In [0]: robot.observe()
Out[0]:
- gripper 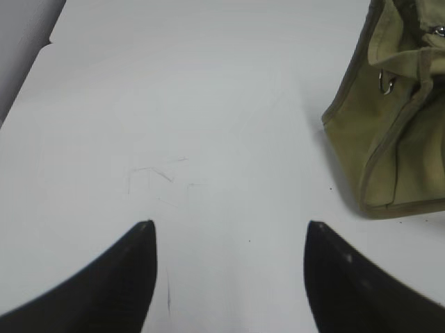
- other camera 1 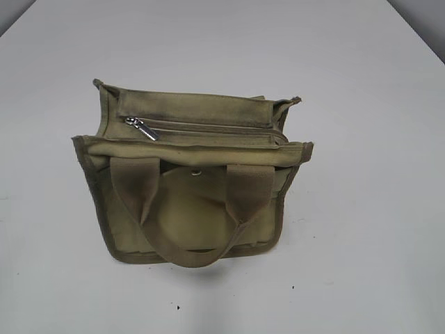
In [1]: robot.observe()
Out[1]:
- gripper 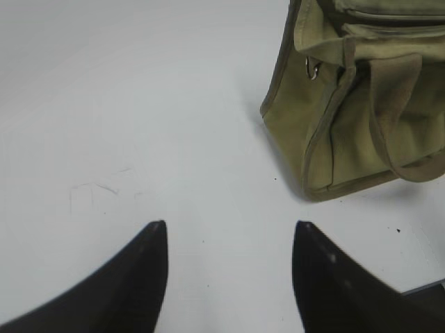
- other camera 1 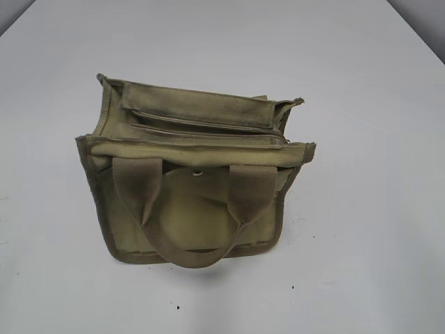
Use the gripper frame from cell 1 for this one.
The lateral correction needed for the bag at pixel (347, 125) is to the right.
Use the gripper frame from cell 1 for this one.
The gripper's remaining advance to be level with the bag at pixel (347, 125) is 186 mm.
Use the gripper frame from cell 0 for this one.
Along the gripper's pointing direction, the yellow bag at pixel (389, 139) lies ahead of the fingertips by 161 mm.
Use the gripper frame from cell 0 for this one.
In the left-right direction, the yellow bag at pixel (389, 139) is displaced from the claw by 129 mm right.
